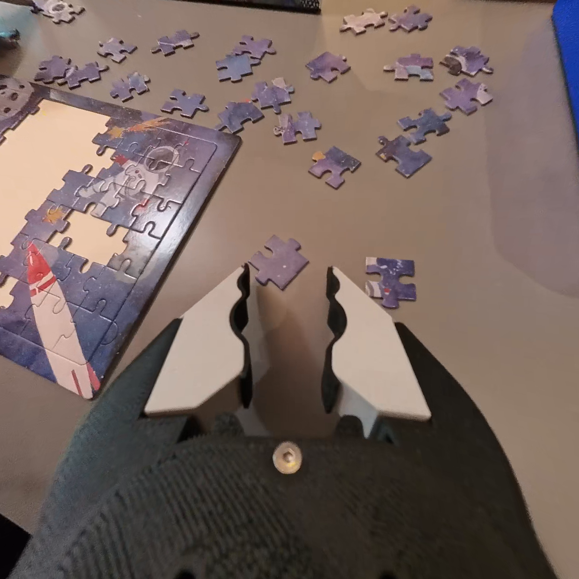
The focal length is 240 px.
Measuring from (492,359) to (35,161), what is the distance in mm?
375

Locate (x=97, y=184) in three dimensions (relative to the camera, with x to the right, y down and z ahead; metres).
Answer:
(-0.155, -0.085, 0.196)

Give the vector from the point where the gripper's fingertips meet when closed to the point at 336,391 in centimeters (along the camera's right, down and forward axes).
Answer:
(1.4, 4.5, -8.0)

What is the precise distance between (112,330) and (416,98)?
11.62 inches

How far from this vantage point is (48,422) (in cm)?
14.4

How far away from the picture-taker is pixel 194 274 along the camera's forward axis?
0.169 m

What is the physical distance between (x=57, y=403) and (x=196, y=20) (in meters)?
0.371

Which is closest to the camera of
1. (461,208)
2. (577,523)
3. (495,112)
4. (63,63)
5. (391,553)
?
(391,553)

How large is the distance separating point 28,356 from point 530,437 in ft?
0.978

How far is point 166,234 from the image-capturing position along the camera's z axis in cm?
17.9

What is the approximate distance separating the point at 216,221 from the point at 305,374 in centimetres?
12.5

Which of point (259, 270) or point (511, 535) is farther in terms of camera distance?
point (259, 270)

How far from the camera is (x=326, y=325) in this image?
152 mm

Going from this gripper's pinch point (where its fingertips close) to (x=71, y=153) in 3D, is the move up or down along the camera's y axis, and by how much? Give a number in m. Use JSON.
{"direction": "up", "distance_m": 0.103}

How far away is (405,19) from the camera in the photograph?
9.19 inches

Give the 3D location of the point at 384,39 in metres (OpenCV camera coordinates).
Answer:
(0.089, -0.236, 0.229)

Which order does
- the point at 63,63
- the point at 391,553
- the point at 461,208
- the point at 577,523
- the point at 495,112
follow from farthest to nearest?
1. the point at 63,63
2. the point at 495,112
3. the point at 461,208
4. the point at 577,523
5. the point at 391,553

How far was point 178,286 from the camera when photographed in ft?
0.547

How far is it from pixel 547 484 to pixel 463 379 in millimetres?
58

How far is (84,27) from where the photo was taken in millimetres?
265

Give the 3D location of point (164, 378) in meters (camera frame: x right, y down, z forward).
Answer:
(-0.036, 0.026, 0.070)

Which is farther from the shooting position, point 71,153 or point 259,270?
point 71,153

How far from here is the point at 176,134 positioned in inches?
8.19

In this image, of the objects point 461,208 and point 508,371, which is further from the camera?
point 461,208

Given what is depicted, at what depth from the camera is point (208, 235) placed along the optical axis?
178 millimetres

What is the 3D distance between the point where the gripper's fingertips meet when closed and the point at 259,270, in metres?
0.024

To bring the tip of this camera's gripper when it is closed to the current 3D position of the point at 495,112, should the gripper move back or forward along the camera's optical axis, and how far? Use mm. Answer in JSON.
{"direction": "forward", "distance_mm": 41}
